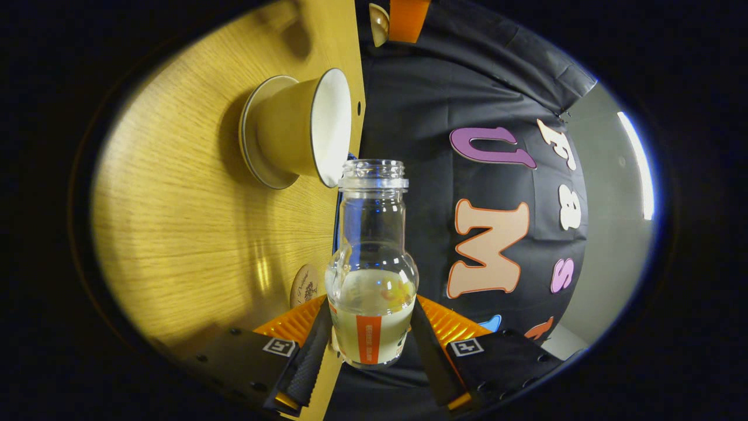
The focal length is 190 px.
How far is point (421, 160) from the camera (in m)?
0.575
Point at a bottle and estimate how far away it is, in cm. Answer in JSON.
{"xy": [372, 271], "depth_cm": 8.9}
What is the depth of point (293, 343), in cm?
6.0
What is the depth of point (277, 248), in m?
0.152
